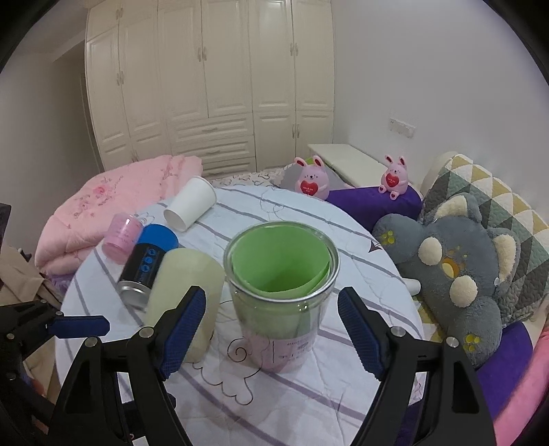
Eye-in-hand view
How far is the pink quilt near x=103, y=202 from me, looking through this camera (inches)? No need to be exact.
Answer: 33 in
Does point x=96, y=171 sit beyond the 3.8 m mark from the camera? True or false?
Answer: False
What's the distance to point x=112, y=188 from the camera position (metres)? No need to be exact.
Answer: 0.95 m
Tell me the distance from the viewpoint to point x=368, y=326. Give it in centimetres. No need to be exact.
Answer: 8 cm
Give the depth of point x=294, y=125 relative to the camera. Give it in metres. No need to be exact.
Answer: 1.81 m
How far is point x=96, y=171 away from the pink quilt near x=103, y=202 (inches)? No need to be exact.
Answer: 88 in
